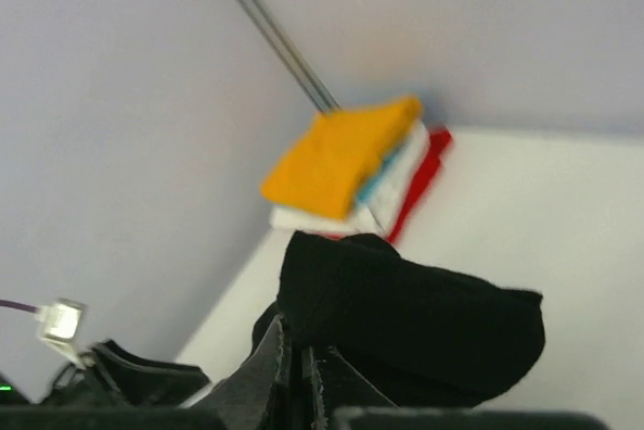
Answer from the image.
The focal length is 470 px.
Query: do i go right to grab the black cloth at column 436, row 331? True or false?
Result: True.
